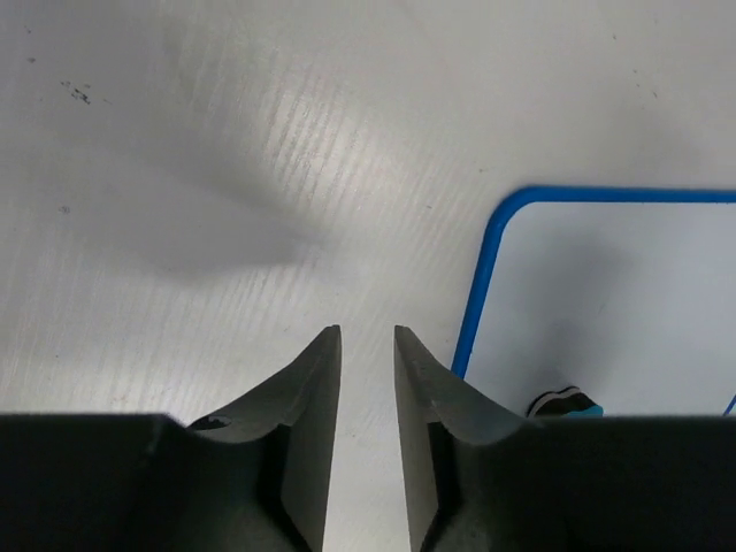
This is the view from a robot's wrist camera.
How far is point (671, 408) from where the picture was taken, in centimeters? 34 cm.
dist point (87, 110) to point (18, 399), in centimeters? 10 cm.
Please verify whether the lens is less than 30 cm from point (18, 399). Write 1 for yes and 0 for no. 1
